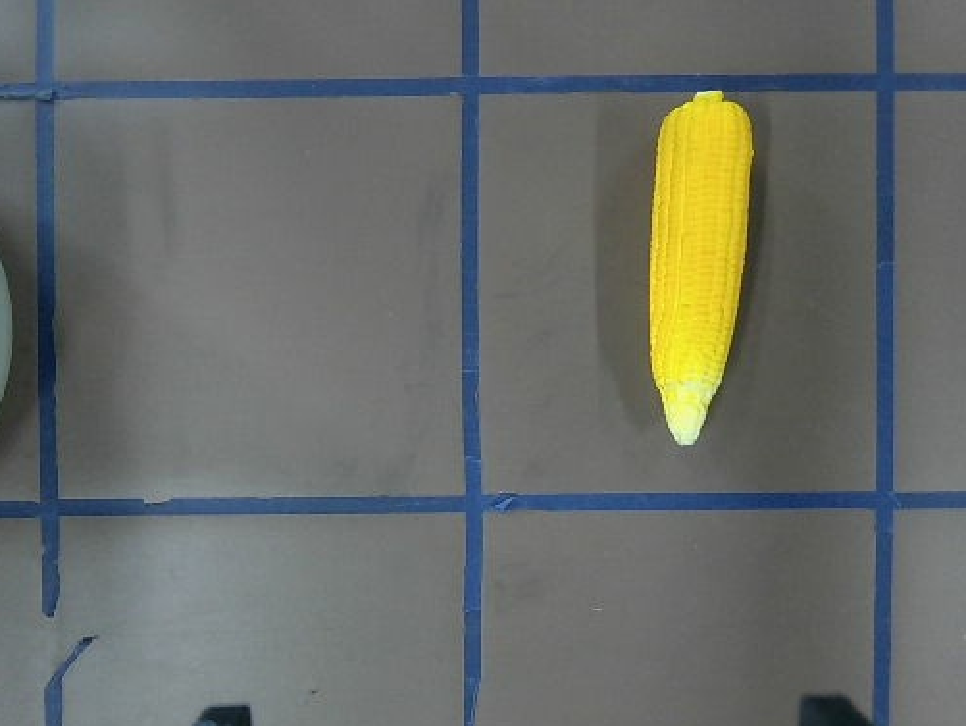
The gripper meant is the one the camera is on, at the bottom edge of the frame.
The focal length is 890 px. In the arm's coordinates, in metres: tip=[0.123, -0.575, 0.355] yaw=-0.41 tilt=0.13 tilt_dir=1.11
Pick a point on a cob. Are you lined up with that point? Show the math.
Cob: at (705, 151)
Going straight down, the gripper lands at: (478, 518)
Gap right in the picture ≈ 0.121 m
Gap up in the picture ≈ 0.192 m
Picture right, in the arm's axes = (cos(yaw), sin(yaw)) = (cos(-0.41), sin(-0.41)) = (0.917, -0.399)
Picture up, in the arm's axes = (-sin(yaw), cos(yaw)) = (0.399, 0.917)
Move = gap right × picture right + gap up × picture up = 0.121 × (0.917, -0.399) + 0.192 × (0.399, 0.917) = (0.188, 0.128) m
New position = tip + move = (0.123, -0.575) + (0.188, 0.128) = (0.311, -0.447) m
Length of the move = √(0.188² + 0.128²) = 0.227 m
Lined up (within 0.02 m)? 0.227 ≥ 0.02, so no
